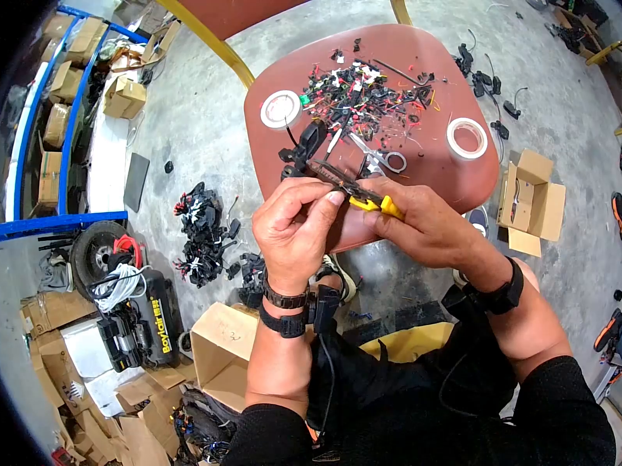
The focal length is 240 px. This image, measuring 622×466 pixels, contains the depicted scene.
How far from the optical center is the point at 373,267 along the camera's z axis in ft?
2.576

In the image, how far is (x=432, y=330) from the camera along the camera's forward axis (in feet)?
1.597

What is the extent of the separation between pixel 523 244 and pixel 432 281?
0.336 meters

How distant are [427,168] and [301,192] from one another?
0.192 m

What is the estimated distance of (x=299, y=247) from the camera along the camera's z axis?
0.740 ft

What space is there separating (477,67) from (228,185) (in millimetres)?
1123

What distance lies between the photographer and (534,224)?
0.540 m

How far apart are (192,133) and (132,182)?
62.5 centimetres

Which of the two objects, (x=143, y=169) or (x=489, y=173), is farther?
(x=143, y=169)

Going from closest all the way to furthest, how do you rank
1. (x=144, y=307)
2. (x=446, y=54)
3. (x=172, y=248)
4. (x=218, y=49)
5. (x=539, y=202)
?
(x=446, y=54)
(x=218, y=49)
(x=539, y=202)
(x=144, y=307)
(x=172, y=248)

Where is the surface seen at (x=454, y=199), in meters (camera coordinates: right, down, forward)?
(0.196, -0.047, 0.285)

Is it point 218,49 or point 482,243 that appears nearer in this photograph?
point 482,243

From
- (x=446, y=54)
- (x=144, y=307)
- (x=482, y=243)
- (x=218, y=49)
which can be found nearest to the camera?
(x=482, y=243)

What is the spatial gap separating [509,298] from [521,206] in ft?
2.235

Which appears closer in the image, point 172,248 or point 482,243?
point 482,243

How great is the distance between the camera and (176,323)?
110.0 cm

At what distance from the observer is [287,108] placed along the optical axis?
13.58 inches

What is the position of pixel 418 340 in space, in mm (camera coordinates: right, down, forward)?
(252, 262, 491)

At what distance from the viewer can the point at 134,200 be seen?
1.190 meters

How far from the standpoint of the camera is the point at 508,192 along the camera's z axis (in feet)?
1.647

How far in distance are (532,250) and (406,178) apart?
56.9 centimetres

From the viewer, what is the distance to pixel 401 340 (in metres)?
0.522

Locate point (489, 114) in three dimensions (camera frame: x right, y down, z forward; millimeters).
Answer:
(625, -437, 596)
